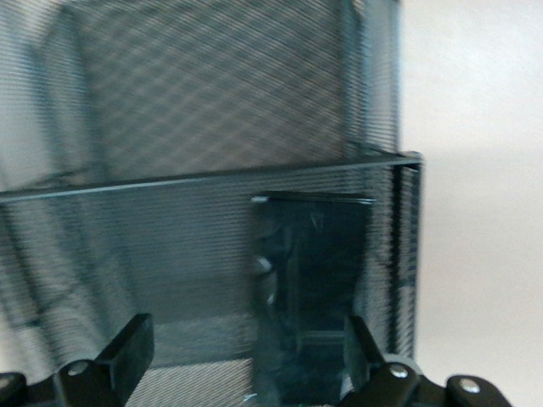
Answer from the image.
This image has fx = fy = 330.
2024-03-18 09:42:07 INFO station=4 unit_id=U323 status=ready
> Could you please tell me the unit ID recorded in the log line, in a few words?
The unit ID is U323.
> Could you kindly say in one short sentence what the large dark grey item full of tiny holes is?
It is a mesh basket or organiser.
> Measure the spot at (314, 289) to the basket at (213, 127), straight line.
about 18.4 centimeters
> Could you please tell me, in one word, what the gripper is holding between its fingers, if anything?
Nothing
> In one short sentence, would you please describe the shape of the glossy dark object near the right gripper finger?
It is roughly rectangular and taller than it is wide.
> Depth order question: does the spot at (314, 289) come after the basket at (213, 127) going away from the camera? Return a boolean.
false
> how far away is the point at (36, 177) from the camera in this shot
about 23.6 centimeters
